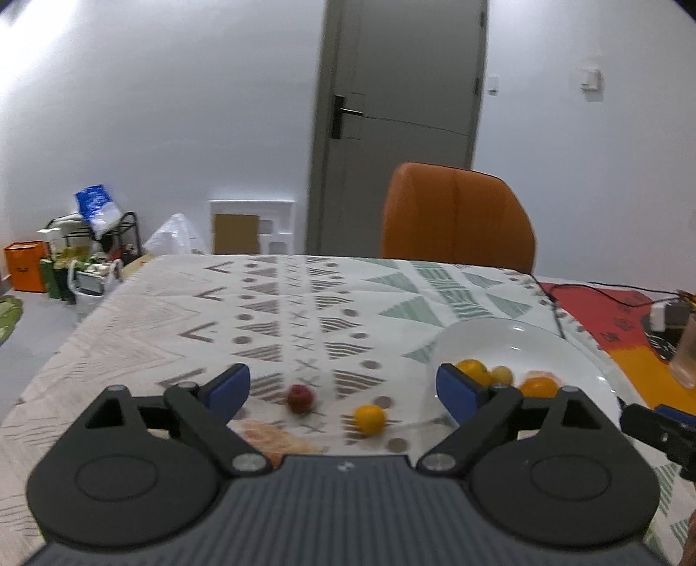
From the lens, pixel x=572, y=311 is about 0.48 meters away.
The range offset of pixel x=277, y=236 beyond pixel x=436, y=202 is 0.94 meters.
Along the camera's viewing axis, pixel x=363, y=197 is 1.73 meters out.
